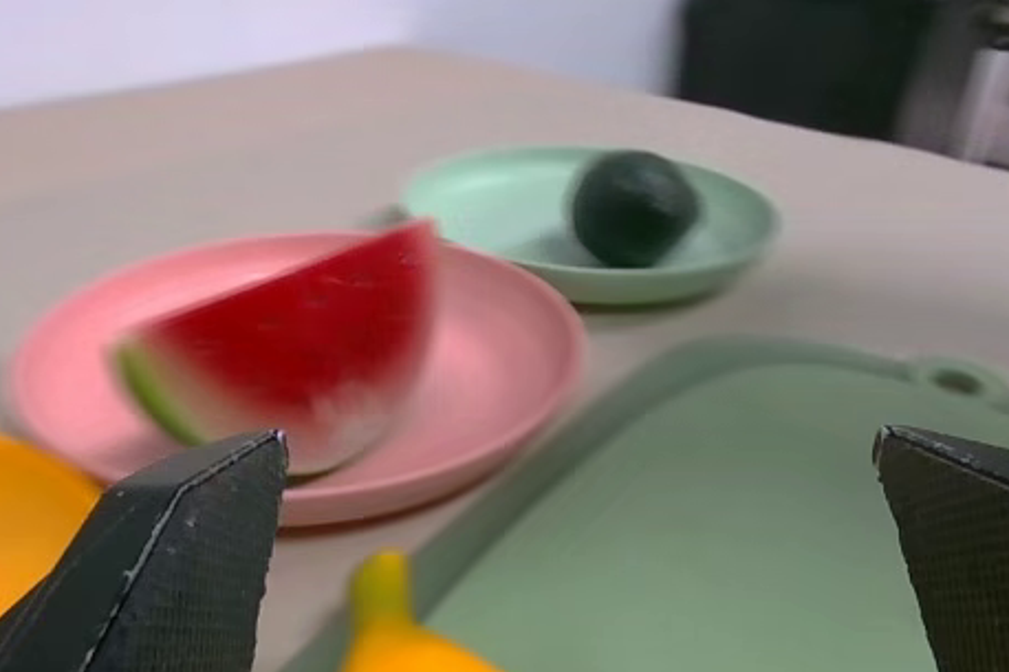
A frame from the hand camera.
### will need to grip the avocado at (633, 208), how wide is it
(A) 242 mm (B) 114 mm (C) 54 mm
C

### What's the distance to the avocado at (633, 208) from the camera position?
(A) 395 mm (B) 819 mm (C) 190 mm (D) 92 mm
A

